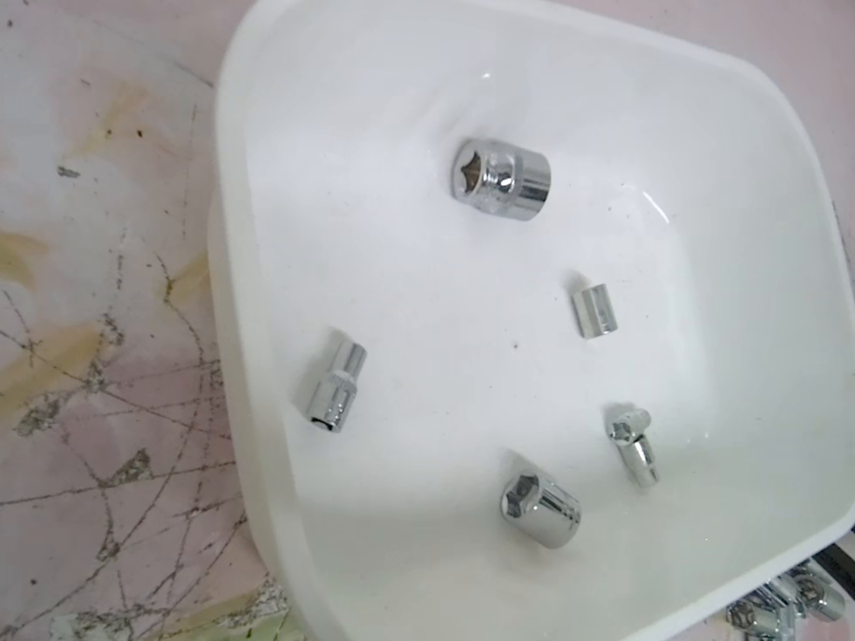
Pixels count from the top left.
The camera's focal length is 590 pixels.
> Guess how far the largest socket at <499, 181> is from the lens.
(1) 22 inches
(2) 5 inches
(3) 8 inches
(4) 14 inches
(3)
